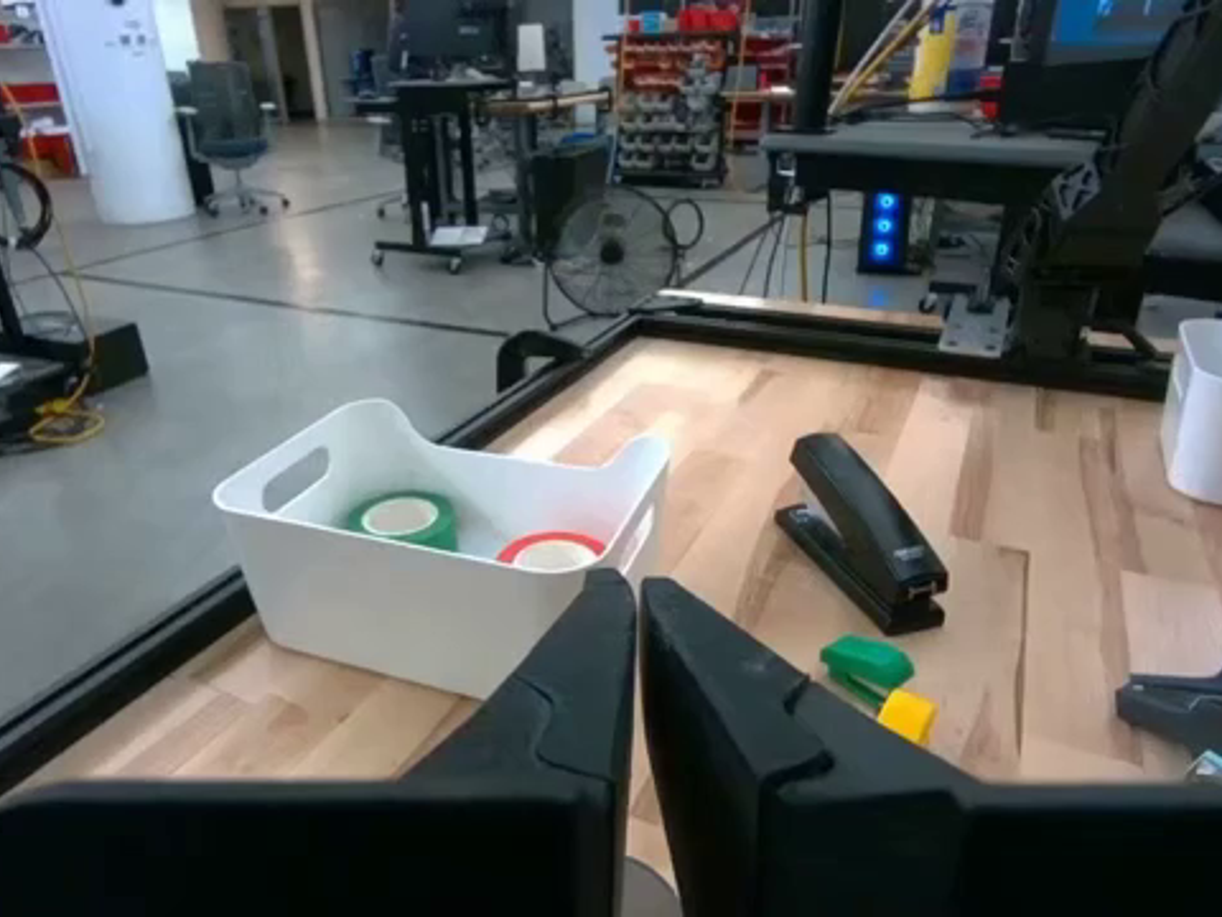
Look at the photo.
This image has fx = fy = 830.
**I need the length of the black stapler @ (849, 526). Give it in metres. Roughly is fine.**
0.12 m.

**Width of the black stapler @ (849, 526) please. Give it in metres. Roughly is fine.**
Close to 0.05 m.

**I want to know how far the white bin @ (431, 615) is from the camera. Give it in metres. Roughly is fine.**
Somewhere near 0.35 m.

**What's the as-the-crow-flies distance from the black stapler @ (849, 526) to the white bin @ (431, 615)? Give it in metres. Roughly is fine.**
Roughly 0.22 m in a straight line.

